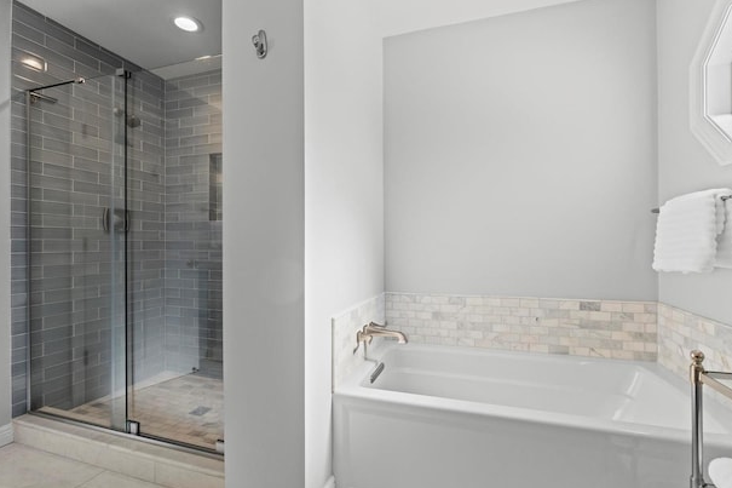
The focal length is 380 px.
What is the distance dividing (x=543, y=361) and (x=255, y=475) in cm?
160

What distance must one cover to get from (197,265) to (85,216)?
2.86ft

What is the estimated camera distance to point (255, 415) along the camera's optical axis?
1522 millimetres

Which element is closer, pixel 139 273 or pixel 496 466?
pixel 496 466

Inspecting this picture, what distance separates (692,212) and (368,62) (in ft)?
5.92

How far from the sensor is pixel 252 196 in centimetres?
153

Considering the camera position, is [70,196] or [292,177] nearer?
[292,177]

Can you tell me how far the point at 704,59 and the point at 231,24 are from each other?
2.01 meters

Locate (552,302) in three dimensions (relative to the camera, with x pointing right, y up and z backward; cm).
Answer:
(110, -34, -219)

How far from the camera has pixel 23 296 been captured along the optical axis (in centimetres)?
230

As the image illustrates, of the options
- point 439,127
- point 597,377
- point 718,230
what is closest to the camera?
point 718,230

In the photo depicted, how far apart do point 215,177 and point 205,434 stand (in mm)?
1308

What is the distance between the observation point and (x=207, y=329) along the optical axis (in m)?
2.03

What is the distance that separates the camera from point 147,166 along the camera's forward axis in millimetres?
2174

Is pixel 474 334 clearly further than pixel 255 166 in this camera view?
Yes

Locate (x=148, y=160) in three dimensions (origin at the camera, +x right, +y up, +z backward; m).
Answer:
(-1.24, 0.48, -2.17)

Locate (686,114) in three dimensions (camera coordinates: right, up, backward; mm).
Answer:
(1496, 604, -1728)

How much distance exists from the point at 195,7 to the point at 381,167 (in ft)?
4.86

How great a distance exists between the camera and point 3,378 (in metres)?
2.17

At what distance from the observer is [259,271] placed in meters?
1.52

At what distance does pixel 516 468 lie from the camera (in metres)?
1.43

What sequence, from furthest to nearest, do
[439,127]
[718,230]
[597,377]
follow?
[439,127]
[597,377]
[718,230]

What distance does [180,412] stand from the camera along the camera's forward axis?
2026 mm
